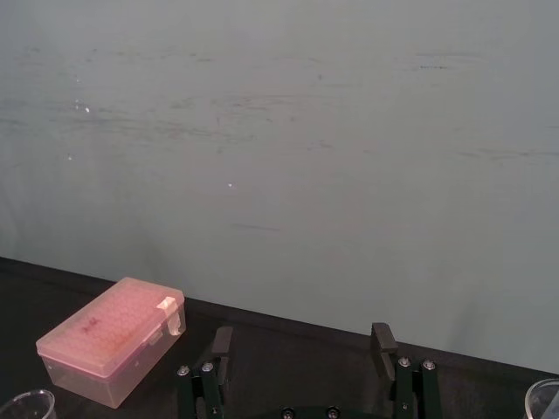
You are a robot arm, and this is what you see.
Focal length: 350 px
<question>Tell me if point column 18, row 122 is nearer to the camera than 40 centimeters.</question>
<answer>Nope.</answer>
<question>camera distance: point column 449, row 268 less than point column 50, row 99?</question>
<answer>Yep.</answer>
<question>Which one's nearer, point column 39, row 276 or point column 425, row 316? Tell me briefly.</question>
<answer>Point column 39, row 276 is nearer.</answer>
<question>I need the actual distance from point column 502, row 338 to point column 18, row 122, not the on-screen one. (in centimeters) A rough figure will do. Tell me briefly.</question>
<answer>Somewhere around 114 centimeters.</answer>
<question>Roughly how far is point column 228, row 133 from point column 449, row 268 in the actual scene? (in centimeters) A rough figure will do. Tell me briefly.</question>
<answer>Somewhere around 48 centimeters.</answer>
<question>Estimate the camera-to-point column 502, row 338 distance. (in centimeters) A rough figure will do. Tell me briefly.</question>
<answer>The depth is 65 centimeters.</answer>
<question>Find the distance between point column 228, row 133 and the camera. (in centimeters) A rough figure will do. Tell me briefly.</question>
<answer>Point column 228, row 133 sits about 65 centimeters away.</answer>
